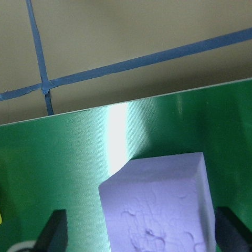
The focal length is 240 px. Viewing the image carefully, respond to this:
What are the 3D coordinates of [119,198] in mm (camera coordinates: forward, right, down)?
(143, -4, 43)

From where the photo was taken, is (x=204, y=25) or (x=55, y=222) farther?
(x=204, y=25)

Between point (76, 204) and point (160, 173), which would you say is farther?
point (76, 204)

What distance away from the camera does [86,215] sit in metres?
0.222

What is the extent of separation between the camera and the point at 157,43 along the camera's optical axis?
0.248 metres

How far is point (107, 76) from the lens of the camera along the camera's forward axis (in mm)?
273

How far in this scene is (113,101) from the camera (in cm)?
27.5

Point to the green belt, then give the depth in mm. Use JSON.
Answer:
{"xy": [57, 157], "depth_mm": 225}

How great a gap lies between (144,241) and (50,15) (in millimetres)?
266

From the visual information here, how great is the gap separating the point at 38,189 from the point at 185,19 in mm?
219

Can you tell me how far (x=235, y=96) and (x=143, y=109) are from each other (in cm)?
6.5

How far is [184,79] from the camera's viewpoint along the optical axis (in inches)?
9.61

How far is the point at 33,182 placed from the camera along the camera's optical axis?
9.44 inches

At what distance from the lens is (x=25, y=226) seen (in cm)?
25.1

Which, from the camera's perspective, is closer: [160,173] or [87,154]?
[160,173]

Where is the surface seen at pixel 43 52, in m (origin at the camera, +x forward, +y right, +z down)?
(0.298, -0.102, -0.090)

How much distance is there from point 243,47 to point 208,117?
0.095m

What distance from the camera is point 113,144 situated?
0.664ft
